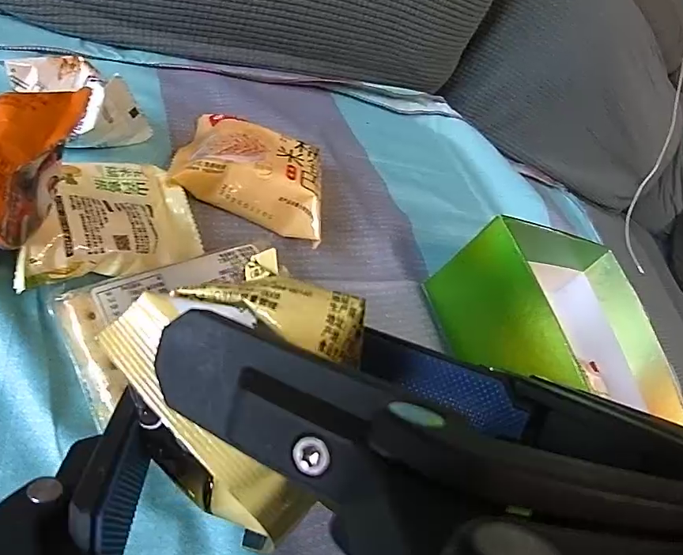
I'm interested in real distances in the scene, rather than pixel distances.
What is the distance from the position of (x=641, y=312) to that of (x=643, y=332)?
17mm

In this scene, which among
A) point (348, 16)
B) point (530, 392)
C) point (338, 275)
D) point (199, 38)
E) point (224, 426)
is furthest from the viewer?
point (348, 16)

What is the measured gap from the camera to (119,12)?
286 millimetres

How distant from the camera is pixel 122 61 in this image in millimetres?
301

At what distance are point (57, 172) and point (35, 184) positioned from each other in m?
0.020

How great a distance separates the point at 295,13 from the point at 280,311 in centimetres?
33.3

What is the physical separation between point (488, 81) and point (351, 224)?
1.142 ft

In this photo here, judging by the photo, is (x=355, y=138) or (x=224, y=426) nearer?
(x=224, y=426)

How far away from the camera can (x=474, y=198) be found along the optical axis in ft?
1.470

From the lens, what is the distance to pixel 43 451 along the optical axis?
0.140m

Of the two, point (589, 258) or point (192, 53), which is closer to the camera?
point (192, 53)

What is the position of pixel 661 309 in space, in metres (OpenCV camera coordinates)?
(0.581, 0.055, 0.733)

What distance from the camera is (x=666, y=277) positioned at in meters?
0.936

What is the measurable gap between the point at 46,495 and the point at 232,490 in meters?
0.034

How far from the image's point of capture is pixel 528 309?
0.244 m

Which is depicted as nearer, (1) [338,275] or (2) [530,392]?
(2) [530,392]

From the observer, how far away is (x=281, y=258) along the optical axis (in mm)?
260

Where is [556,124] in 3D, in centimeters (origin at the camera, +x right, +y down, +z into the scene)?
(30.0, -20.2, 59.2)

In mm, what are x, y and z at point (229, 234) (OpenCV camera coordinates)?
(-58, -23, 249)

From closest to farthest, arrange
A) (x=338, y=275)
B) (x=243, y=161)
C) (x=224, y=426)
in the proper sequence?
(x=224, y=426), (x=243, y=161), (x=338, y=275)

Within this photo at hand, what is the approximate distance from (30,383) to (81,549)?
0.372ft

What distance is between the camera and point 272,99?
14.28 inches

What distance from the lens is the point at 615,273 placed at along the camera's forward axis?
381 millimetres
